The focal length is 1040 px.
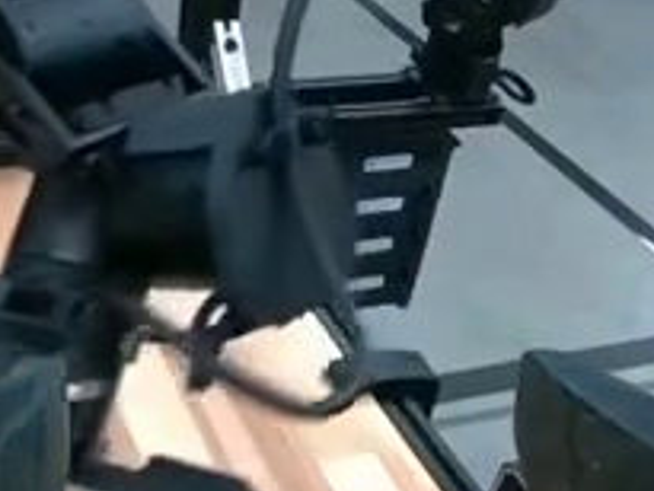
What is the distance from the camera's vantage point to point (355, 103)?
0.876 meters

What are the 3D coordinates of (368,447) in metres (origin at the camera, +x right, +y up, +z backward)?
(0.020, -0.108, -0.561)

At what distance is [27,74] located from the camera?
34.3 cm

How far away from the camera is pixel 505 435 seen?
191.1 cm

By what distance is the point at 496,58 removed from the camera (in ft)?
2.942

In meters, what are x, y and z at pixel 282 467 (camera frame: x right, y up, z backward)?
(-0.025, -0.114, -0.538)

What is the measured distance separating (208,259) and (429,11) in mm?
607

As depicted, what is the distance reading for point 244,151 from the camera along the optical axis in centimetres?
31.9

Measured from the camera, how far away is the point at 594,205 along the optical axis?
8.994 feet

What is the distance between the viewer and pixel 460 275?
7.714ft

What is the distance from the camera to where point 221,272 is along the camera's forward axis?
32.1cm

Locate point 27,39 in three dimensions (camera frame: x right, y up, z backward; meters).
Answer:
(-0.103, 0.070, -0.342)

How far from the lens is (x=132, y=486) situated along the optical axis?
1.129ft
